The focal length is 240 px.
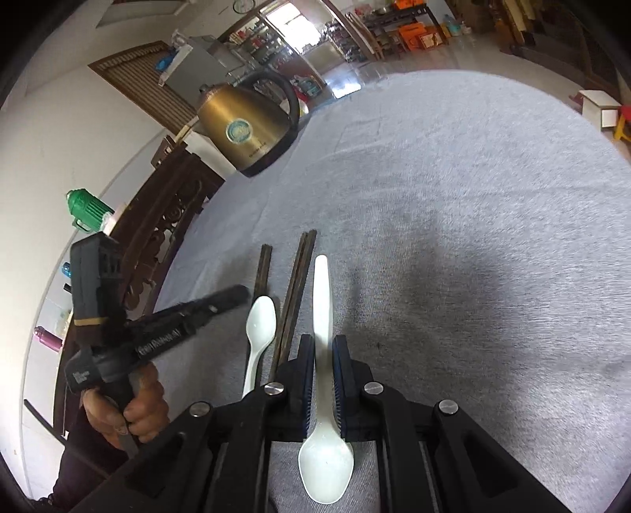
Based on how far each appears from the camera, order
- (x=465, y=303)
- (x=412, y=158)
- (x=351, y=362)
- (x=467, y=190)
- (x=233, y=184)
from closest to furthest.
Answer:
1. (x=351, y=362)
2. (x=465, y=303)
3. (x=467, y=190)
4. (x=412, y=158)
5. (x=233, y=184)

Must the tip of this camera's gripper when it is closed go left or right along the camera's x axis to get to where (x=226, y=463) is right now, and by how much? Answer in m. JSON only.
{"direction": "left", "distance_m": 0.025}

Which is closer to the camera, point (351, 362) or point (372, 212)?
point (351, 362)

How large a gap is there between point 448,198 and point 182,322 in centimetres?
21.5

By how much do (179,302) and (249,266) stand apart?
0.178 m

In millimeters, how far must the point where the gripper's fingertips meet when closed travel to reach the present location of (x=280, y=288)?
87

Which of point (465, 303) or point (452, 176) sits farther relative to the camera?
point (452, 176)

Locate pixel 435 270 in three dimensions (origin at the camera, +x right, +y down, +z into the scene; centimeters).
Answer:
(7.4, -0.5, 14.3)

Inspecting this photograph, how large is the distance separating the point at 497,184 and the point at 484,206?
26mm

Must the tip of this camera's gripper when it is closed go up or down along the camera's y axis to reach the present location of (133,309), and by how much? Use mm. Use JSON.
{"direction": "down", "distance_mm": 44}

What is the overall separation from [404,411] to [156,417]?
0.194 metres

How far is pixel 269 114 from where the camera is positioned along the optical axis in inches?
15.19

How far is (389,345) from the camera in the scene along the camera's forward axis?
14.0 cm

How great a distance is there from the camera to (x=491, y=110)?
14.3 cm

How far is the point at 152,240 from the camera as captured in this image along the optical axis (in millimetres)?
565

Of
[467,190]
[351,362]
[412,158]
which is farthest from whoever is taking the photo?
[412,158]

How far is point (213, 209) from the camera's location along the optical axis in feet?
1.497

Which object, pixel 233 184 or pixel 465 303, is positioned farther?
pixel 233 184

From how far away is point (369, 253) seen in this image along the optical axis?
180 mm

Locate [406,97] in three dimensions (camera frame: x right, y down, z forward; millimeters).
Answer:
(114, -239, 239)

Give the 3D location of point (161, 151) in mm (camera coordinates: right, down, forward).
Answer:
(-940, -748, 1057)

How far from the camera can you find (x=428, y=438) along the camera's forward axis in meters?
0.063

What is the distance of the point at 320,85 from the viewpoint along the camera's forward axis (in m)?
3.033

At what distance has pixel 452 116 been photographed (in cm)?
17.5

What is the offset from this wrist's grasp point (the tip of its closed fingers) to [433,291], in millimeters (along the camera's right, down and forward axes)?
(69, -29, 9)

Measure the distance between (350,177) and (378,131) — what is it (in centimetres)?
7.9

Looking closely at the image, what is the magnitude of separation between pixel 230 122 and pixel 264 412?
1.548 ft
